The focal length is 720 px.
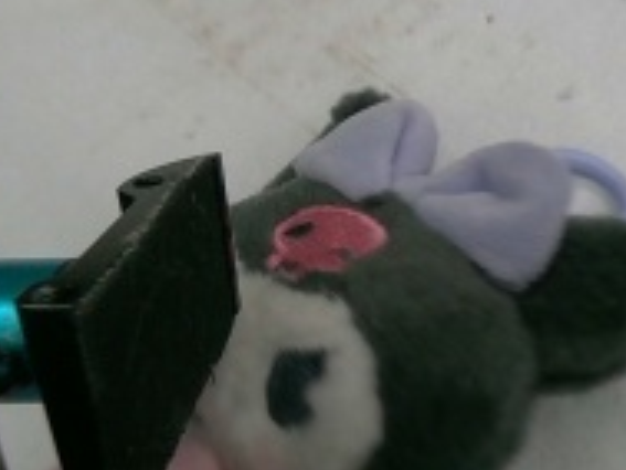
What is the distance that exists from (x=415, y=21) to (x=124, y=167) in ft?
0.28

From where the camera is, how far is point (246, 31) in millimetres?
202

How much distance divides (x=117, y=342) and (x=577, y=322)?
7.2cm

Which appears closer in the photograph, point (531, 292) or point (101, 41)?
point (531, 292)

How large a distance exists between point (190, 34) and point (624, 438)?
0.15m

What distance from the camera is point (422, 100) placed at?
0.18m

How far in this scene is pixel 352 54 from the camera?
190 mm

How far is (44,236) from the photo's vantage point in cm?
18.4

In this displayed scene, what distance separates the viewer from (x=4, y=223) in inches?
7.41

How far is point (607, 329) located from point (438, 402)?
3.2 cm

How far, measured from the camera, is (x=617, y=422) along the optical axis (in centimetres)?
13.3

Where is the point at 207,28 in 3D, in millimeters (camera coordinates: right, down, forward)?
(-28, -57, 205)

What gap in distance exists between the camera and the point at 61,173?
0.630 ft

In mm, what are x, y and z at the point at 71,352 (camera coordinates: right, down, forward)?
(-23, 11, 75)

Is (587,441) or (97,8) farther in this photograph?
(97,8)

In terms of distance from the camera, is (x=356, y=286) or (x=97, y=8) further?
(x=97, y=8)

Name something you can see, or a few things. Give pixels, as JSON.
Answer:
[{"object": "toy", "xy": [402, 335]}]

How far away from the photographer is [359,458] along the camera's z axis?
0.10 meters
